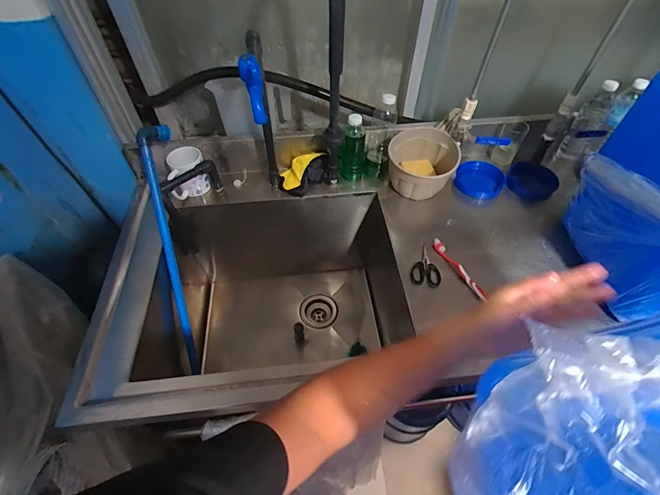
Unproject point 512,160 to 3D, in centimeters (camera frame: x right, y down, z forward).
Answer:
(50.3, -23.9, 92.8)

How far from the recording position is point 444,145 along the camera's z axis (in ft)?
2.818

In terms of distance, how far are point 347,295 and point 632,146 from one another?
2.530ft

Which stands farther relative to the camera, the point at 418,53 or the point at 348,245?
the point at 348,245

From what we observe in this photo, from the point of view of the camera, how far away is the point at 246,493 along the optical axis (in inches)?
10.47

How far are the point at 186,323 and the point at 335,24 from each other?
2.423ft

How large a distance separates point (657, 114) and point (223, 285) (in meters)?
1.138

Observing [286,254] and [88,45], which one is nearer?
[88,45]

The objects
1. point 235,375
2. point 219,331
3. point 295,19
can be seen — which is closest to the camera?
point 235,375

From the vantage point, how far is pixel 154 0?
760mm

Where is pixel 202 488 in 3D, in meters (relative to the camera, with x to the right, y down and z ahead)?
(-0.091, 0.173, 0.244)

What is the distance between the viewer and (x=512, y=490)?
182 mm

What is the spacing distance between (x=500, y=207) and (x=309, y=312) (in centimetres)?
64.7

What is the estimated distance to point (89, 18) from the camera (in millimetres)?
743

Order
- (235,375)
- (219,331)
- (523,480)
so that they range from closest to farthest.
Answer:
(523,480)
(235,375)
(219,331)

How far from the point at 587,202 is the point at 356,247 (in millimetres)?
652

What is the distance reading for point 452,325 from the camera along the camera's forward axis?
39.0 cm

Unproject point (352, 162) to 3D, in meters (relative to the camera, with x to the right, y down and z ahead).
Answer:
(0.059, -0.220, 0.880)

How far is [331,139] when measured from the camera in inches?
32.00

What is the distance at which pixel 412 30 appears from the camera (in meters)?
0.826

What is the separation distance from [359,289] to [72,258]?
788 mm

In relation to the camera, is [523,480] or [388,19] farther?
[388,19]

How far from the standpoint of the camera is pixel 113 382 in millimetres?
591
